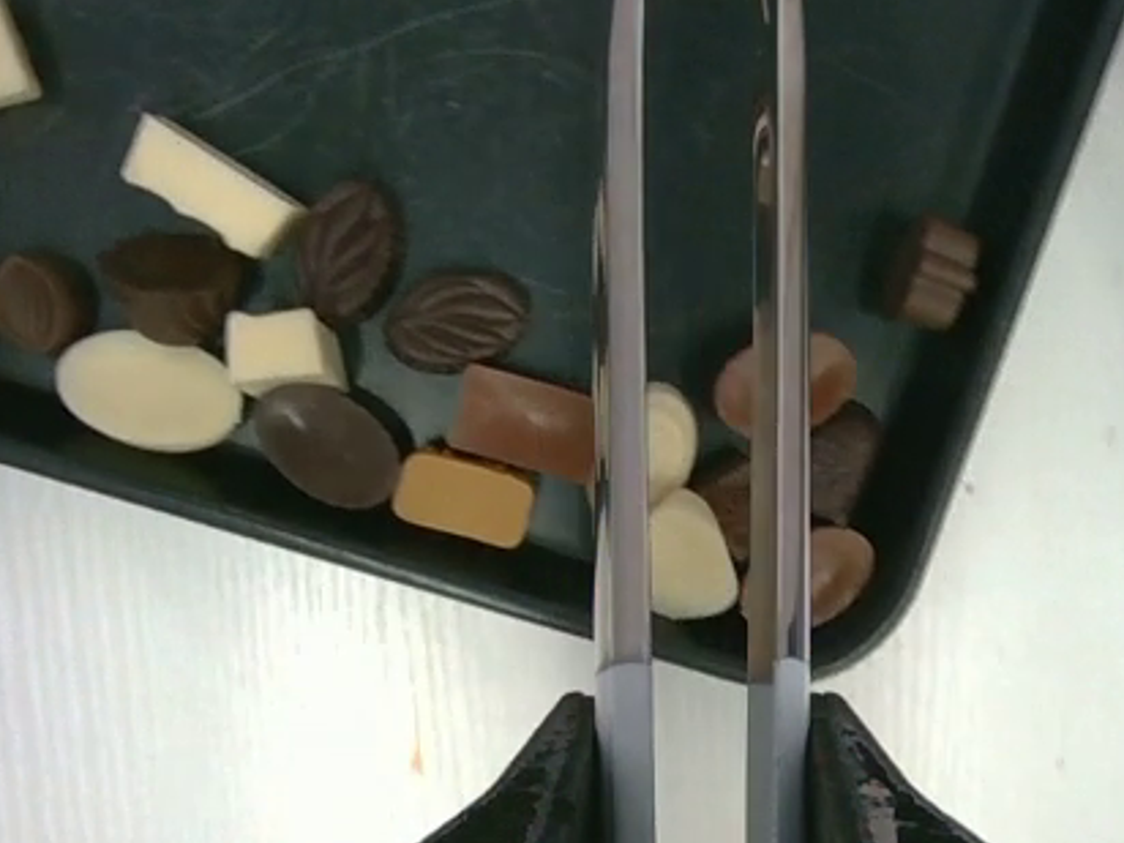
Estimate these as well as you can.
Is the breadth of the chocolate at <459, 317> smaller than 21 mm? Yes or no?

No

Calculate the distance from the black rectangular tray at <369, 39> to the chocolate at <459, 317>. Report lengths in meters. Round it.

approx 0.07 m

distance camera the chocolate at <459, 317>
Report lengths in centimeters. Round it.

Somewhere near 28 cm.

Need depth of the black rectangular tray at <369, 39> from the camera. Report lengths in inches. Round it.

That's 11 in.

